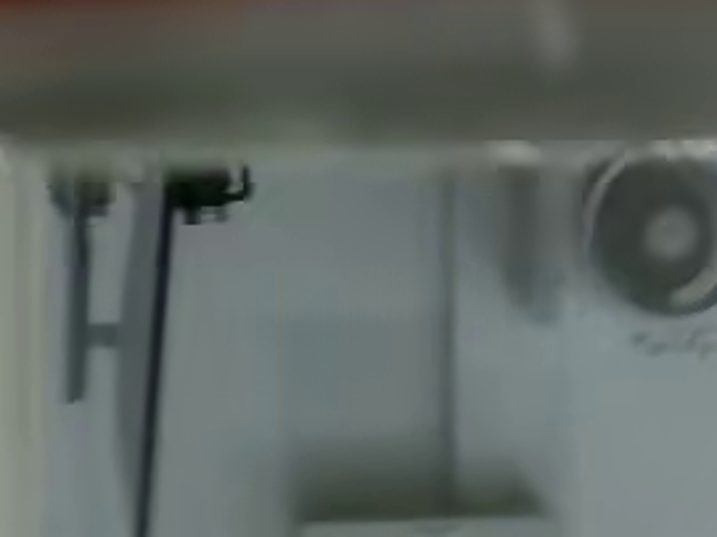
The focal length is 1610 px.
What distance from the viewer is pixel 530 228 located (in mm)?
3122

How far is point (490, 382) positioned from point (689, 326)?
1.287ft

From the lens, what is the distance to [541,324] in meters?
3.138

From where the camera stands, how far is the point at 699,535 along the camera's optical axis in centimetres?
317.8

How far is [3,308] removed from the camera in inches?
34.50

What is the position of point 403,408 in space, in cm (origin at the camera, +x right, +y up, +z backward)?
(8.9, -27.5, -316.2)

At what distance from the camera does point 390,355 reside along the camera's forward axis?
3.149 meters

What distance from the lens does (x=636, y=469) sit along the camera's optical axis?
3.168 m

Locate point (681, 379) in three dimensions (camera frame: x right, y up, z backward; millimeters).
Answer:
(618, -217, -3157)

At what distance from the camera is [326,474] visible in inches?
124.50

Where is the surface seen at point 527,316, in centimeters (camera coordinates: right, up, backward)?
(32.4, -9.3, -313.4)

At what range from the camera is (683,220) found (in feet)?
10.057

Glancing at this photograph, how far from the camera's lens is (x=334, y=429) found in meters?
3.155

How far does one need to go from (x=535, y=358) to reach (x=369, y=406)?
0.334 metres
